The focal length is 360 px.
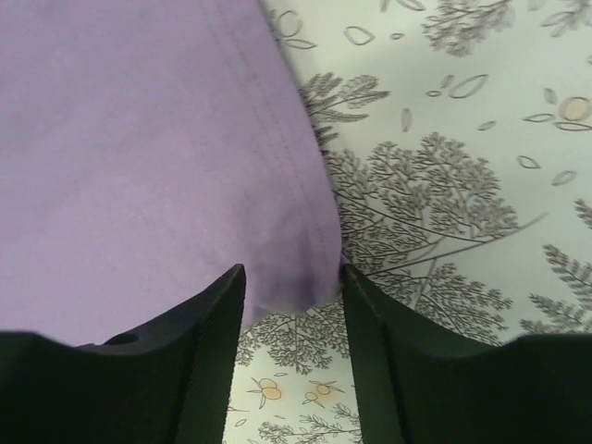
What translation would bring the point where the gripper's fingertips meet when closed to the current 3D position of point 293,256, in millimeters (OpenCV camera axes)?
(0, -6, 4)

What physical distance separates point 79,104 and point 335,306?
0.144 m

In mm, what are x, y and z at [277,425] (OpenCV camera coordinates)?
(-10, 113, 205)

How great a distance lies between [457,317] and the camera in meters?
0.147

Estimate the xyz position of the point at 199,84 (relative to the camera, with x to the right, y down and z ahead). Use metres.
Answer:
(-0.037, -0.054, 0.139)

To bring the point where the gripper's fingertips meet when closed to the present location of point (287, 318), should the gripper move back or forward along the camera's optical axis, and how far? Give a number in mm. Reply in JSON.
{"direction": "forward", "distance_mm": 23}

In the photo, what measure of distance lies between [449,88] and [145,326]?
0.113 meters

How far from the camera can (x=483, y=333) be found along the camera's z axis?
0.147m

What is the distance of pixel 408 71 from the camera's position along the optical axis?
0.118 meters

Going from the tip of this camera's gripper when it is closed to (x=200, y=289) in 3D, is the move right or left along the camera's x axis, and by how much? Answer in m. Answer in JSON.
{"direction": "left", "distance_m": 0.046}

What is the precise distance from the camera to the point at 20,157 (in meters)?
0.180

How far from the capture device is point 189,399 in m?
0.074

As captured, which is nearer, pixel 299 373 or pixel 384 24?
pixel 384 24

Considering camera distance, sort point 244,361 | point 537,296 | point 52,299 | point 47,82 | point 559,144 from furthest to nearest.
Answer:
point 52,299
point 244,361
point 47,82
point 537,296
point 559,144

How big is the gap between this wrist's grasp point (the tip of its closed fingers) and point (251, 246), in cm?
2.4

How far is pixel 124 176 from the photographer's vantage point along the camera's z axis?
16.6cm

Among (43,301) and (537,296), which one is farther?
(43,301)

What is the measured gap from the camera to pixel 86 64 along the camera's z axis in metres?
0.150

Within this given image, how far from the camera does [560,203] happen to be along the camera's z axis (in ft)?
0.395

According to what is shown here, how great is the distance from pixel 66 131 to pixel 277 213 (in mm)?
107

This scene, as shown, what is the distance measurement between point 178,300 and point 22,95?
0.119 m

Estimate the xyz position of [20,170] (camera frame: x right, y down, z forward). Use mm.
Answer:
(-141, -28, 183)

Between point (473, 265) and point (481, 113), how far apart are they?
5.6 centimetres

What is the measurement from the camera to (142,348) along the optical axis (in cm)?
6.6

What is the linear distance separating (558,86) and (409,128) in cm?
4.4

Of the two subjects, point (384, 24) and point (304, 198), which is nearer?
point (384, 24)

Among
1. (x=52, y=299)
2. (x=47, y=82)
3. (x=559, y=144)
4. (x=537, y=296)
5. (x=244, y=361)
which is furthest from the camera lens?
(x=52, y=299)
